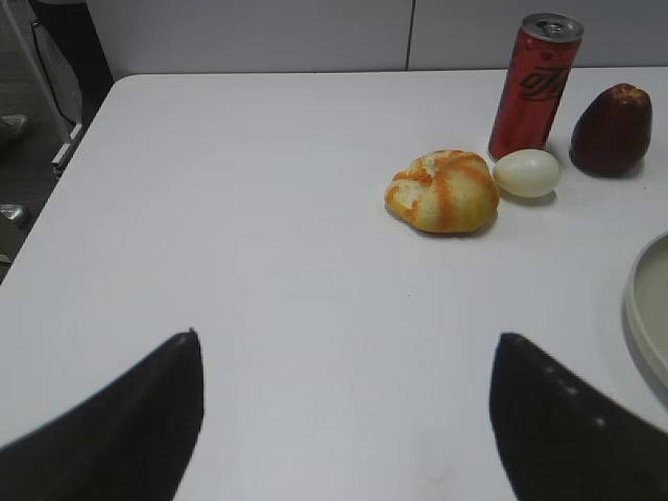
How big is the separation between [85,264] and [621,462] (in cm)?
46.9

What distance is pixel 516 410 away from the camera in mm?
104

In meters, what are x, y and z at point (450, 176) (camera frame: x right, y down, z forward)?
(0.103, -0.054, 0.467)

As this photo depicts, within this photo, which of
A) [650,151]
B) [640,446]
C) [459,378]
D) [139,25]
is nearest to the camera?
[640,446]

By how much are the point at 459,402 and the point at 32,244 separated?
39.9 cm

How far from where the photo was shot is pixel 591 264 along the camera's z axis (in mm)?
457

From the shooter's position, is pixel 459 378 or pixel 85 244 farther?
pixel 85 244

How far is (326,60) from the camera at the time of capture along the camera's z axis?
2.238 feet

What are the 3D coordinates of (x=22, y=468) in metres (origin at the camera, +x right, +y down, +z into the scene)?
(-0.041, 0.030, 0.067)

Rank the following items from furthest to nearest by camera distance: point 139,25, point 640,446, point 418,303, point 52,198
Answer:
point 139,25 → point 52,198 → point 418,303 → point 640,446

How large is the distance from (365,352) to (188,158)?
1.014 ft

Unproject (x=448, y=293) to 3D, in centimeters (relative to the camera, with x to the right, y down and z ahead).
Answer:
(9.4, 4.9, 43.4)

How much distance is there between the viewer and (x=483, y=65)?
2.272 ft

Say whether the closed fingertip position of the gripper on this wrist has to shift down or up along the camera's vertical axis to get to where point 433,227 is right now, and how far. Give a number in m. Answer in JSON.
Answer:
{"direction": "up", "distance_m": 0.041}

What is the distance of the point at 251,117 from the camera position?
624mm

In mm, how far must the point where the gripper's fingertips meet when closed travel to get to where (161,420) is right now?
42

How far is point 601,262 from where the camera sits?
45.8 centimetres

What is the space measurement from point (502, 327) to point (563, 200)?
7.09 inches

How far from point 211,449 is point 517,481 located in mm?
283

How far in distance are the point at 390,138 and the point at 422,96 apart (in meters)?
0.102

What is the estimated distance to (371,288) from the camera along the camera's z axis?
17.23 inches

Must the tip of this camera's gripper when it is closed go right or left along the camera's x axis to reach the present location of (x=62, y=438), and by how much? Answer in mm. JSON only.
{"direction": "left", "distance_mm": 42}

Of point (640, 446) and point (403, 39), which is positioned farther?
point (403, 39)

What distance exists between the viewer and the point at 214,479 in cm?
33.1

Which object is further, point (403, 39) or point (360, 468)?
point (403, 39)

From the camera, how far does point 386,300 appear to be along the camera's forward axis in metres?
0.430

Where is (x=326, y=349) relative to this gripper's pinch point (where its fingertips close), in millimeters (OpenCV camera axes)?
(-11, 55, 277)
